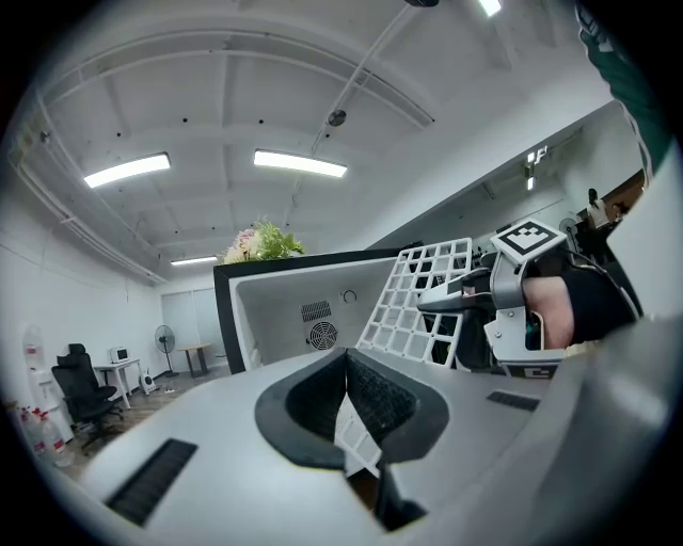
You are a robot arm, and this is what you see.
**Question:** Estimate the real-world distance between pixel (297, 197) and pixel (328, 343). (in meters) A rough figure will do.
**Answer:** 3.82 m

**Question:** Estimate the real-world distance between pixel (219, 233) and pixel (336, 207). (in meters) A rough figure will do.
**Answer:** 3.45 m

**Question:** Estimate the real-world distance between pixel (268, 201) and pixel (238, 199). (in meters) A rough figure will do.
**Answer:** 0.68 m

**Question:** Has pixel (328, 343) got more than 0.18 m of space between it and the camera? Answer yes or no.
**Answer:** yes

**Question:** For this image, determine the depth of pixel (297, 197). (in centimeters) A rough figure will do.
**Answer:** 357 cm

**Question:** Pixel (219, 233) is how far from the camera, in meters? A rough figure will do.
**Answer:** 3.89 m

